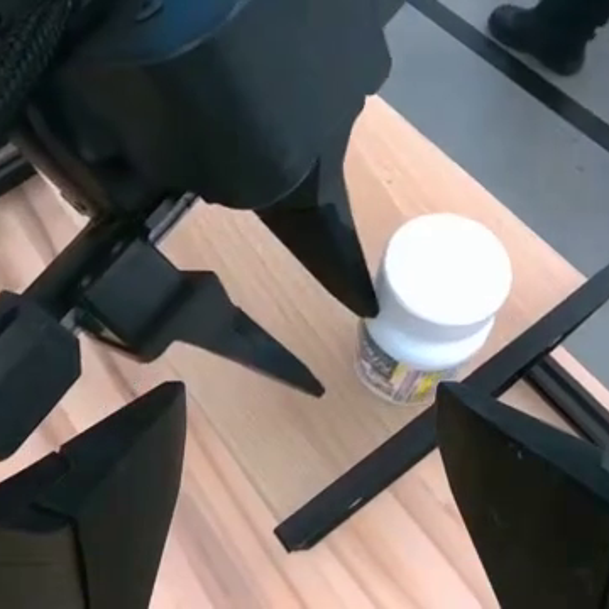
[INFO] sideways move to the white bottle seen at column 444, row 281: 5.1 cm right.
[INFO] fingertips to the white bottle seen at column 444, row 281 along approach axis: 8.4 cm.
